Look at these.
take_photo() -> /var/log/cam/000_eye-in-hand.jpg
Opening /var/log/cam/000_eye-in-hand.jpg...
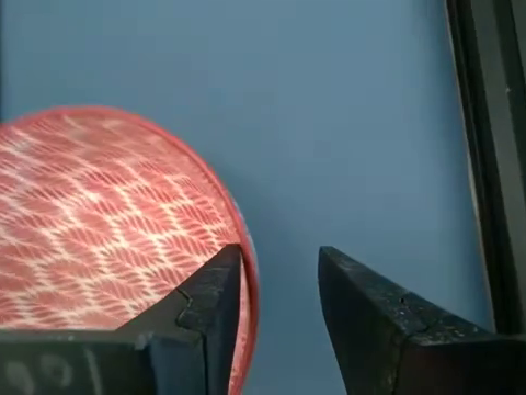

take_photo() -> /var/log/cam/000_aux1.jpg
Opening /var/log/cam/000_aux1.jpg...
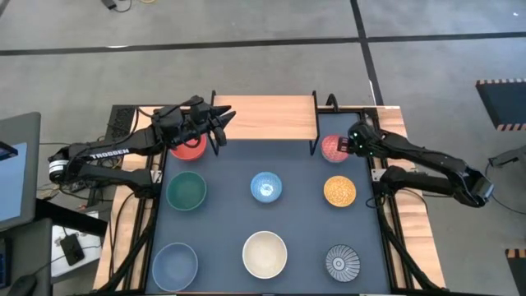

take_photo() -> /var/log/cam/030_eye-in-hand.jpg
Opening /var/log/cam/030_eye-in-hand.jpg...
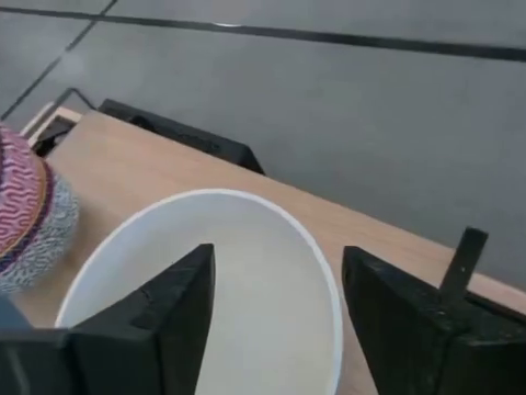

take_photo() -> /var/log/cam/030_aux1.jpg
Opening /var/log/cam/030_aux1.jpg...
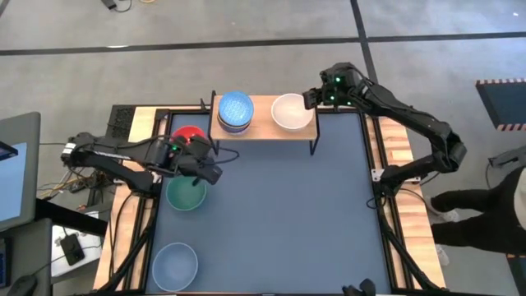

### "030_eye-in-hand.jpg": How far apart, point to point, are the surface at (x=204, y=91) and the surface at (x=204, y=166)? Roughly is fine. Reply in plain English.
Somewhere around 1.67 m.

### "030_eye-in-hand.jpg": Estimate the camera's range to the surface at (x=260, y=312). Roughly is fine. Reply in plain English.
Somewhere near 0.24 m.

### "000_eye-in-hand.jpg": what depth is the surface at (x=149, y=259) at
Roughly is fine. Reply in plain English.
I'd say 0.15 m.

